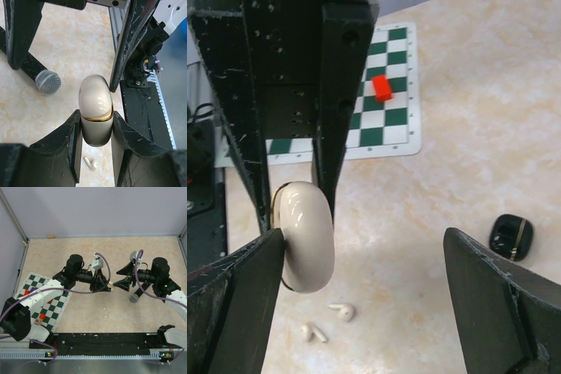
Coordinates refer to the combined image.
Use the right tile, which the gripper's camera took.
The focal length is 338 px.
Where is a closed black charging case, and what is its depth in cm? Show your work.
Position in the image: (511, 236)
Edge pixels: (491, 230), (531, 244)
Apparent size = √((531 − 491)² + (244 − 230)²) = 42 px
Actual size ≈ 4.4 cm
Depth = focal length × actual size / apparent size = 338 × 4.4 / 42 = 35.4 cm
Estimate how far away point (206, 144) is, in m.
0.561
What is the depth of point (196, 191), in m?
0.508
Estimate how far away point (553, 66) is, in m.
0.530
